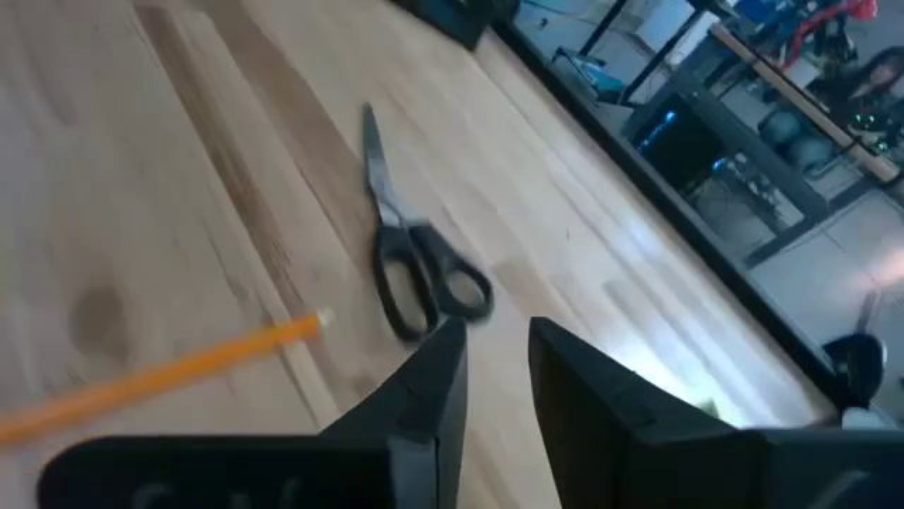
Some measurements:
| axial distance tip to the scissors near (413, 246) | 15.7 cm |
| left/right shift for the orange pencil near (95, 400) | left by 13.5 cm |
| the scissors near (413, 246) offset from gripper (L/R) | left by 4.0 cm |
| the orange pencil near (95, 400) depth along approach from fingertips | 3.0 cm |
